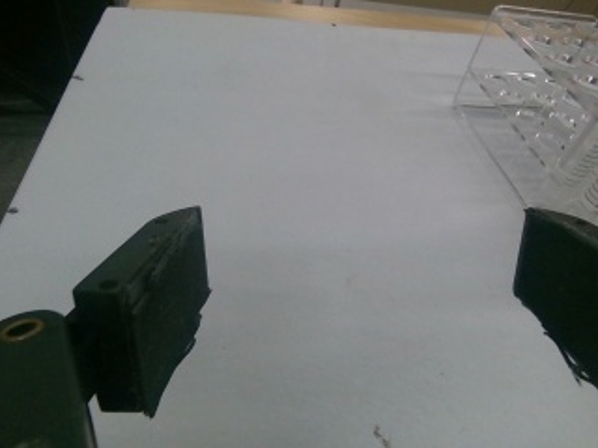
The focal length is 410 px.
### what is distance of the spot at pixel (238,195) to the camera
21.2 cm

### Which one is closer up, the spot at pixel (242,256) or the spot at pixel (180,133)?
The spot at pixel (242,256)

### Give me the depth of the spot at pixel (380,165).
24.5 cm

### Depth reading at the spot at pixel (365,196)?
22.4 cm

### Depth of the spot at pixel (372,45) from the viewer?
36.6 cm

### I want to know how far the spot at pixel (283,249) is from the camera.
19.1 cm

